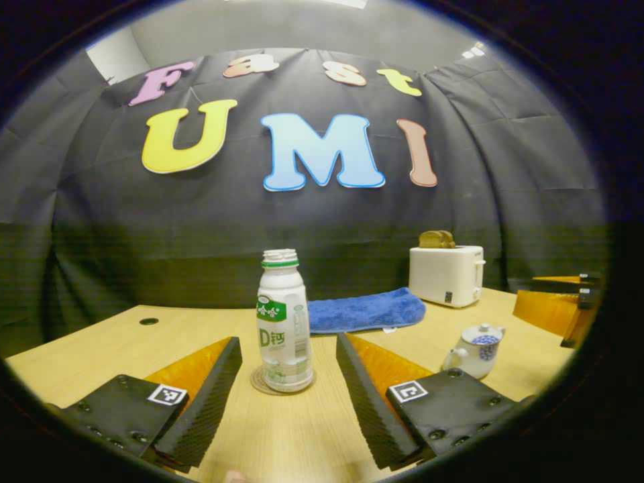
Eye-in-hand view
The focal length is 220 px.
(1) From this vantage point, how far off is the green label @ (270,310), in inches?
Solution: 8.2 inches
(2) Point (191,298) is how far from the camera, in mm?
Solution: 533 millimeters
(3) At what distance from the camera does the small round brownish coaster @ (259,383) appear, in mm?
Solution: 229 millimeters
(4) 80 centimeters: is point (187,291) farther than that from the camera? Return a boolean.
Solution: False
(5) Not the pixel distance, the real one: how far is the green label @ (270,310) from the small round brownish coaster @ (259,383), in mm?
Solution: 148 millimeters
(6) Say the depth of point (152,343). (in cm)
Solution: 29.7 centimeters
